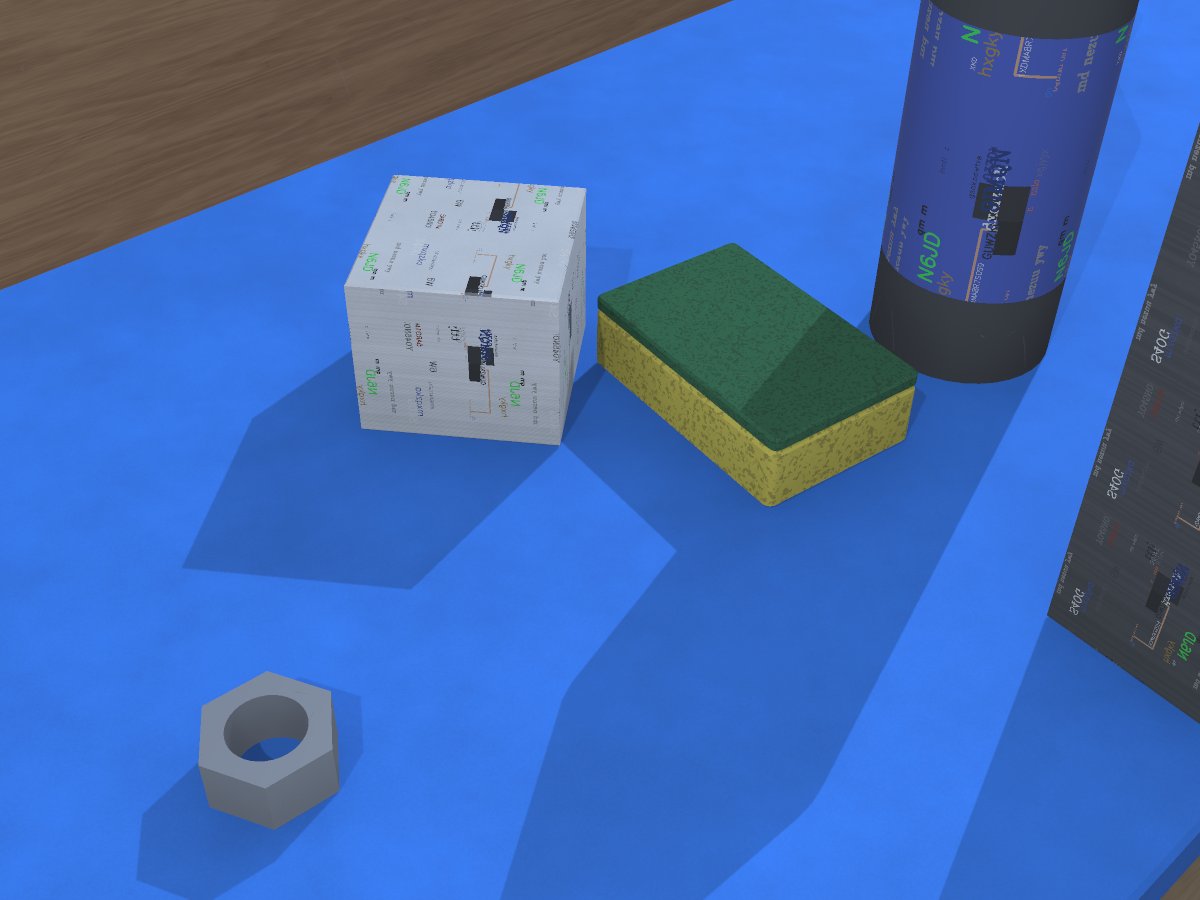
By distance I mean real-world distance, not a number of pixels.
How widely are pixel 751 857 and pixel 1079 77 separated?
0.292 meters

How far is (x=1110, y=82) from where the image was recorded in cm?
52.1

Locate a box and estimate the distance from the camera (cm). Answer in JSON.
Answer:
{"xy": [469, 309], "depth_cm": 52.4}

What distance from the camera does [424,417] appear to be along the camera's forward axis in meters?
0.560

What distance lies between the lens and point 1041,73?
1.659ft

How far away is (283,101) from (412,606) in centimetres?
50.8

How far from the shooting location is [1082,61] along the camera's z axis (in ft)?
1.656

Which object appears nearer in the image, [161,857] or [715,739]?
[161,857]

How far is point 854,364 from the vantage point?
21.56 inches

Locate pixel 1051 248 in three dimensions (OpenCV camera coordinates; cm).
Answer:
(17.4, -7.8, 55.8)

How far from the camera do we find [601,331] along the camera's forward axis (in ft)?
1.925

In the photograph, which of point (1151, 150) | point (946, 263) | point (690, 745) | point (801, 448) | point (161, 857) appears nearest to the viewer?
point (161, 857)

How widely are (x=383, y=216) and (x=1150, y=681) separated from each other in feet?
1.058

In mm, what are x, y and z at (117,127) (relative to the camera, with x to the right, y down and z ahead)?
(-278, -186, 834)

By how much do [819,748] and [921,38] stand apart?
0.262 m

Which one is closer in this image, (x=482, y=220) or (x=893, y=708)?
(x=893, y=708)

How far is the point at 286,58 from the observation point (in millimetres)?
890

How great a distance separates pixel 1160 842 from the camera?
0.428 metres
